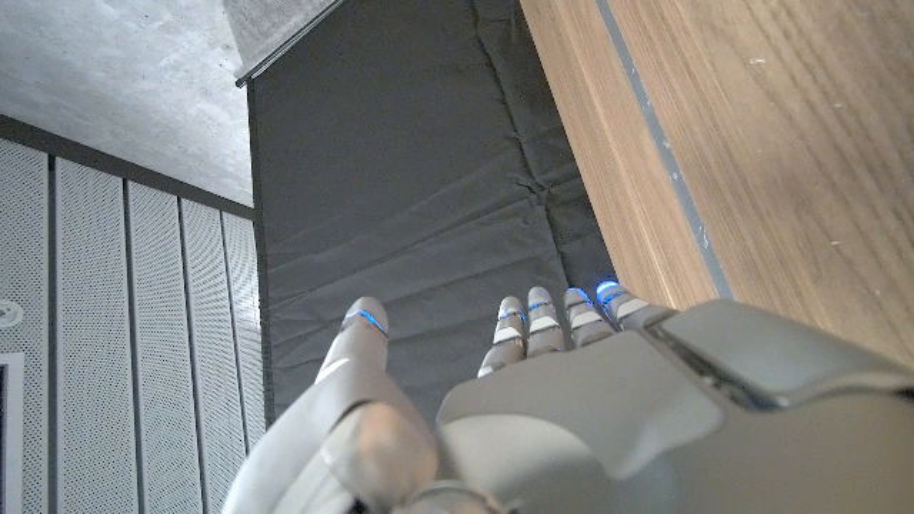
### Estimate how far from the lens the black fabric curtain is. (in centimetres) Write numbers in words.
Seventy-five centimetres.

